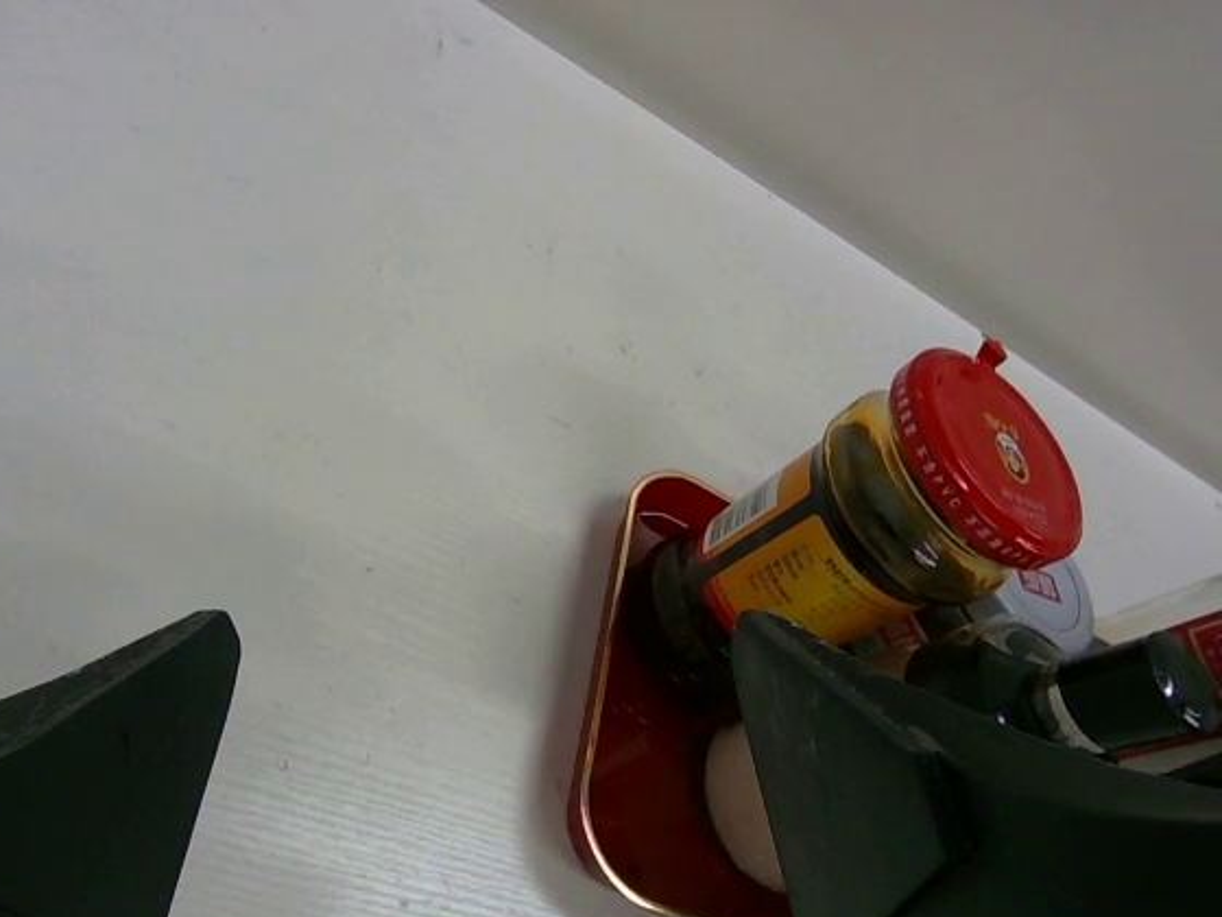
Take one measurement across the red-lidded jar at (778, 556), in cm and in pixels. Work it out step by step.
Real span ≈ 14.2 cm
Edges: (632, 626), (1048, 429)
Span in pixels = √((1048 - 632)² + (626 - 429)²) = 460 px
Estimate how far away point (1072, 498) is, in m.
0.230
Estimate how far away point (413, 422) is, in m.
0.314
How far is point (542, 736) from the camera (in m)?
0.279
